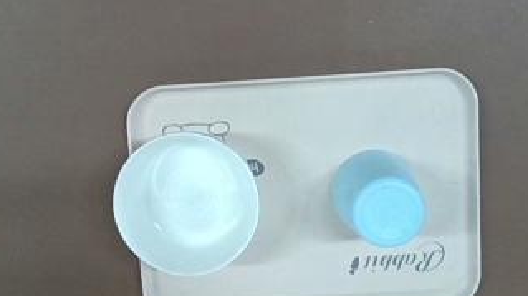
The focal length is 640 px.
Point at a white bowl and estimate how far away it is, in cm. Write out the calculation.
Pixel: (184, 202)
Endpoints: (113, 204), (259, 204)
Apparent span = 259 - 113 = 146 px
True span ~ 12.0 cm
Depth = focal length * true span / apparent span = 640 * 12.0 / 146 = 52.6 cm
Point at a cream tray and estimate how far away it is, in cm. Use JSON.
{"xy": [446, 106], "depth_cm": 56.0}
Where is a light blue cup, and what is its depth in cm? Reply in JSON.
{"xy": [379, 202], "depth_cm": 48.2}
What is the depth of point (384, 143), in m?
0.57
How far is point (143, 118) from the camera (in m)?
0.57
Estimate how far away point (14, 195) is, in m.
0.58
